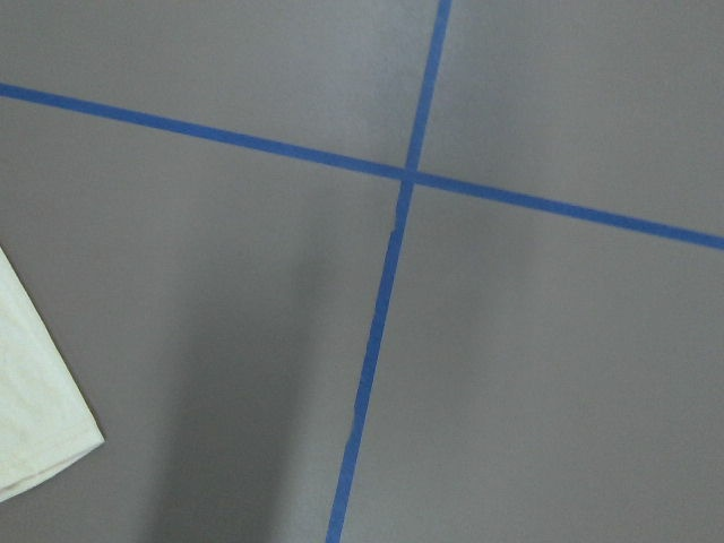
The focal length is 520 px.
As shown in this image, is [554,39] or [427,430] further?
[554,39]

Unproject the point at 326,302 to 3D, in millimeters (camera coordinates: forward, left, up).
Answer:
(393, 28, -25)

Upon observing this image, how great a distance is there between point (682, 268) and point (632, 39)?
189 millimetres

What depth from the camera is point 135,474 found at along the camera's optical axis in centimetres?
37.5

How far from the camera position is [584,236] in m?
0.40

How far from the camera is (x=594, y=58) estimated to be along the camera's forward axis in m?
0.42

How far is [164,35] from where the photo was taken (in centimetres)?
41.8

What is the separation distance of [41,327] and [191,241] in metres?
0.12

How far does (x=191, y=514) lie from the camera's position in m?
0.37

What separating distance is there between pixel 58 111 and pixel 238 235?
0.572ft

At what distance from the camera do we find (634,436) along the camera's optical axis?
1.262 ft

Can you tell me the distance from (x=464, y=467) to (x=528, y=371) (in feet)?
0.28

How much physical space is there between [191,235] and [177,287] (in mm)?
41

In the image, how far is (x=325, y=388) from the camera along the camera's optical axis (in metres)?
0.39

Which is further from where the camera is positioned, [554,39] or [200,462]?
[554,39]

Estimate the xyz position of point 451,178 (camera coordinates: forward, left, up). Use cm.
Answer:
(40.7, -6.9, 7.1)

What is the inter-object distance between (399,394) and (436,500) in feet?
0.26

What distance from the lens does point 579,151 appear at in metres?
0.41

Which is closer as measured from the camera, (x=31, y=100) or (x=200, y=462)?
(x=200, y=462)

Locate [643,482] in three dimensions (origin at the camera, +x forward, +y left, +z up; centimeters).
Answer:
(38.1, -20.4, -15.5)

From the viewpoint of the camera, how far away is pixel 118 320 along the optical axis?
1.277 ft
